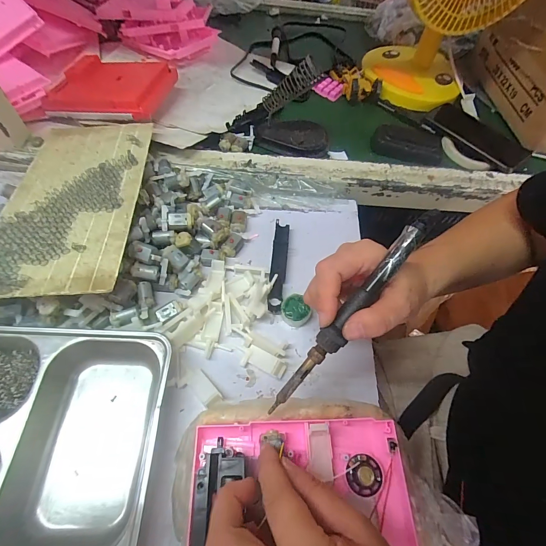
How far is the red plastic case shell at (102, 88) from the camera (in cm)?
47.1
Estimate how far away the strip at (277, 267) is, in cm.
37.8
